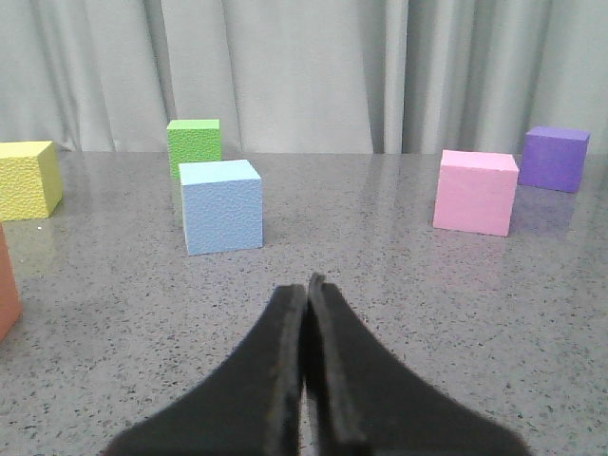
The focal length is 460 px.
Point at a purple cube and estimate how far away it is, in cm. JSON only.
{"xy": [554, 151], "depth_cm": 52.2}
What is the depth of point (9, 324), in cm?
27.7
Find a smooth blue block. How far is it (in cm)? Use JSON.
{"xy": [220, 190], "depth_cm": 35.8}
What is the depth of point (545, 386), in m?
0.236
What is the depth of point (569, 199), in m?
0.502
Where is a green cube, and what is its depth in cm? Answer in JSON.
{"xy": [195, 140], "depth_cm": 55.0}
